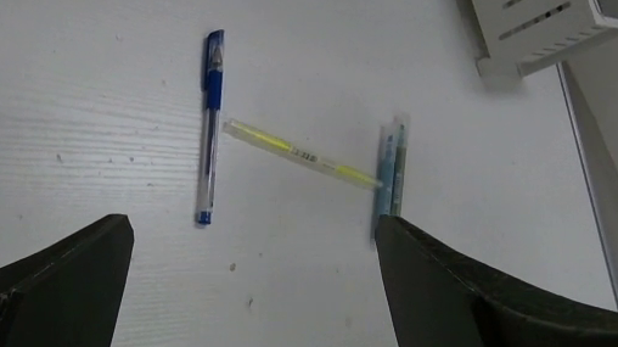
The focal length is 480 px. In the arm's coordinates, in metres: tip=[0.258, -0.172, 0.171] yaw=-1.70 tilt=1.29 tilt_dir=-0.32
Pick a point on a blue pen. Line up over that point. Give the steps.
Blue pen: pixel (214, 50)
Where the gripper would land: (110, 280)
Error right in the picture ≈ 0.056 m
Error up in the picture ≈ 0.170 m
Picture right, in the arm's axes = (cos(yaw), sin(yaw)) = (cos(-1.70), sin(-1.70)) = (-0.129, -0.992)
Picture up, in the arm's axes = (-sin(yaw), cos(yaw)) = (0.992, -0.129)
Move = error right × picture right + error up × picture up = 0.056 × (-0.129, -0.992) + 0.170 × (0.992, -0.129) = (0.161, -0.077) m
Target = tip + move = (0.258, -0.172) + (0.161, -0.077) = (0.419, -0.249) m
Length of the move = √(0.161² + (-0.077)²) = 0.178 m
Lined up to begin with (within 0.02 m)? 0.178 ≥ 0.02, so no
